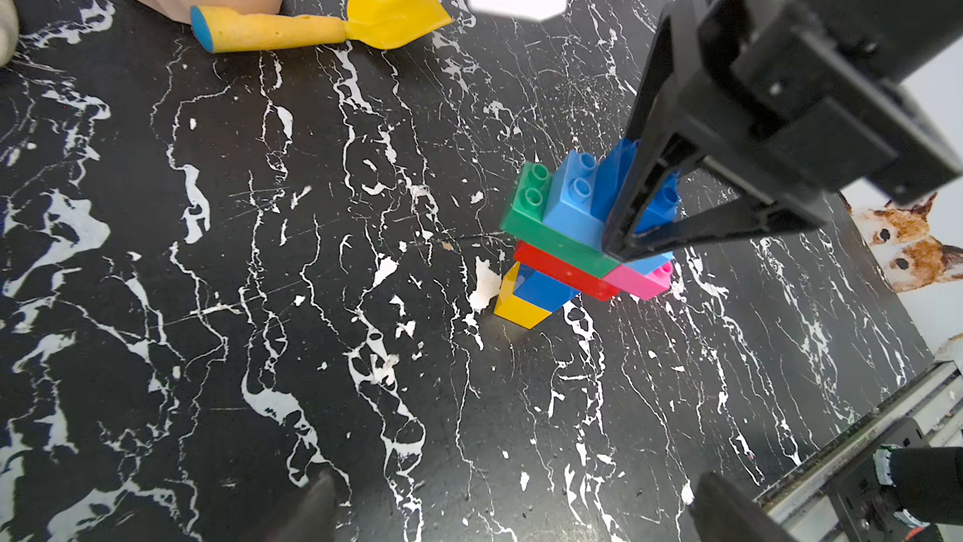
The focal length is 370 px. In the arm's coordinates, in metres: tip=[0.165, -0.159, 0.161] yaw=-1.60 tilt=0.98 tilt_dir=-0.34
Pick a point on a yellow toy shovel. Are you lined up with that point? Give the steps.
Yellow toy shovel: at (391, 11)
Spot straight below the gripper: (414, 481)
Gap right in the picture: about -0.065 m
Gap up in the picture: about 0.361 m
Picture right, in the arm's axes = (cos(yaw), sin(yaw)) = (cos(-1.60), sin(-1.60)) = (-0.029, -1.000)
Picture up, in the arm's axes = (-sin(yaw), cos(yaw)) = (1.000, -0.029)
Move = gap right * picture right + gap up * picture up = -0.065 * (-0.029, -1.000) + 0.361 * (1.000, -0.029) = (0.363, 0.055) m
Goal = tip + move = (0.165, -0.159) + (0.363, 0.055) = (0.528, -0.104) m
Length of the move = sqrt(0.363^2 + 0.055^2) = 0.367 m
Lined up (within 0.02 m)? 0.367 >= 0.02, so no
